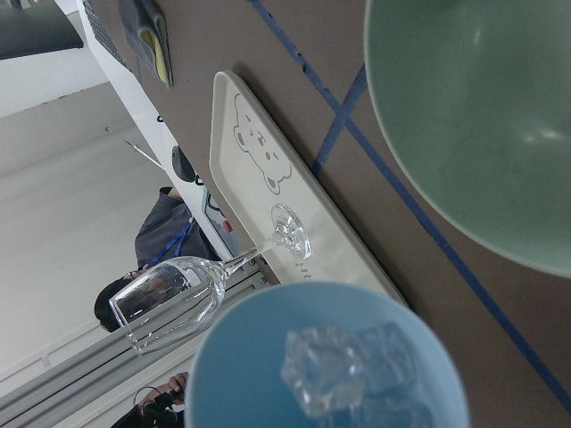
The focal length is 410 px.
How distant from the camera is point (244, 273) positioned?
61.8 centimetres

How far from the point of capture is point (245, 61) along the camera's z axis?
0.376 m

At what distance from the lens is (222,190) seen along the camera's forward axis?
0.577 meters

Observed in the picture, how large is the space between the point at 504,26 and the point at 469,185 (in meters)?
0.064

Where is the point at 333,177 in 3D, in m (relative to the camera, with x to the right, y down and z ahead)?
(0.039, -0.032, 0.343)

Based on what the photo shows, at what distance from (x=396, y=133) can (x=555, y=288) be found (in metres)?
0.122

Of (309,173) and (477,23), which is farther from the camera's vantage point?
(309,173)

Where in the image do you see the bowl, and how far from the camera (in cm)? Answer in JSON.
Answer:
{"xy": [482, 116], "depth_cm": 17.7}

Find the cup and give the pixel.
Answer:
(259,357)

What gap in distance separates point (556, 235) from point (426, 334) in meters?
0.071

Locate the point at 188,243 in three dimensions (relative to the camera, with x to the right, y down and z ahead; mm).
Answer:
(-364, 103, 1552)

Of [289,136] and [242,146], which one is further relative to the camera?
[242,146]

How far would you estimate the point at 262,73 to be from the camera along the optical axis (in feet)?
1.182

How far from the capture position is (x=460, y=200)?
17.2cm

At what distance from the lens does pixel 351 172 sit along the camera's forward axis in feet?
1.045

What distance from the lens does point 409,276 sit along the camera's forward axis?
0.318 metres

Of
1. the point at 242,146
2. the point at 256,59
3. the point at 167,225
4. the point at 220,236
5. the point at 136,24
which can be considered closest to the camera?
the point at 256,59

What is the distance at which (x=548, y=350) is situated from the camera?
0.237m

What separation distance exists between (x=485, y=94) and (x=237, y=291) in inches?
19.15
